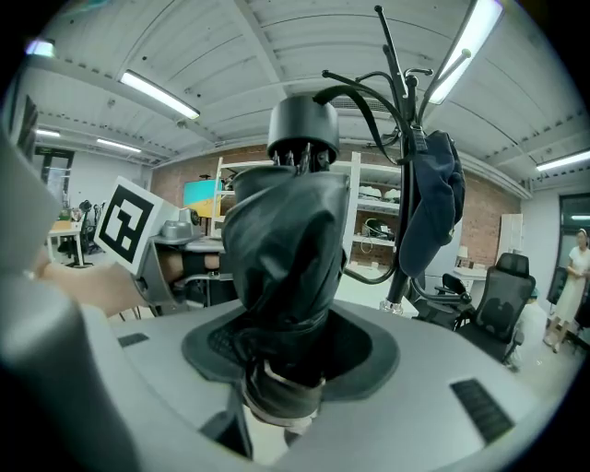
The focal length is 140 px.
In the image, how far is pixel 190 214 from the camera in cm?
13.5

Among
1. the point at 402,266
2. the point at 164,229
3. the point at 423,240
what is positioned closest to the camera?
the point at 164,229

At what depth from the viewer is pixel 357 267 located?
49.25 inches

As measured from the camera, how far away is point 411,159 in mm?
198

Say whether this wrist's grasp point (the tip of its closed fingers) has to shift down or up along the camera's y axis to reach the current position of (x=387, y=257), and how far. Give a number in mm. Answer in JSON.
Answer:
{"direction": "down", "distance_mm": 339}

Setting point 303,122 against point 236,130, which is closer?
point 303,122

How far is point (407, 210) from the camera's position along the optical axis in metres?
0.217

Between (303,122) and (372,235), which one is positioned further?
(372,235)

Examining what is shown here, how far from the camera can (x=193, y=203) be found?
2420 mm

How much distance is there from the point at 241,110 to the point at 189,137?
5.543ft

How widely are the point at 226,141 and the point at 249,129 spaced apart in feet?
2.137

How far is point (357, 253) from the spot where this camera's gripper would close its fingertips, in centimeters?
220.8

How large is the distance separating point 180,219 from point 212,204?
8.319 ft

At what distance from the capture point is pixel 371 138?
1.779 metres

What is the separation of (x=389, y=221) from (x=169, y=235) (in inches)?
93.05

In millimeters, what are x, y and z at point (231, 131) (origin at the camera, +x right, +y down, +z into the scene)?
(-1297, -2115, 2388)

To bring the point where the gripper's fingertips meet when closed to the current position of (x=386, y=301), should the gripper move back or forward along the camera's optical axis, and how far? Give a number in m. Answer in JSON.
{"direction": "forward", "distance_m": 0.139}

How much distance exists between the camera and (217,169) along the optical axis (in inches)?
106.26

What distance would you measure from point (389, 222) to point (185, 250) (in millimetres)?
2351

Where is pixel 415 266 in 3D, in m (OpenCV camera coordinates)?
(0.213, 0.060, 0.196)

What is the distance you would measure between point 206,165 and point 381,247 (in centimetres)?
394.9

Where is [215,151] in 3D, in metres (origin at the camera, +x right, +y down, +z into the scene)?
(-1.800, -1.852, 2.672)

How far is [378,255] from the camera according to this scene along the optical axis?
1960 mm

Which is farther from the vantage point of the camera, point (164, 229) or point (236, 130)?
point (236, 130)

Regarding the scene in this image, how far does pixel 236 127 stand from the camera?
2.272 metres

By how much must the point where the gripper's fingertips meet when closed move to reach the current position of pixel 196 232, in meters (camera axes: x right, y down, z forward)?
(-0.105, -0.053, 0.034)

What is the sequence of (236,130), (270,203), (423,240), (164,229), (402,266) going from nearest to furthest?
1. (270,203)
2. (164,229)
3. (423,240)
4. (402,266)
5. (236,130)
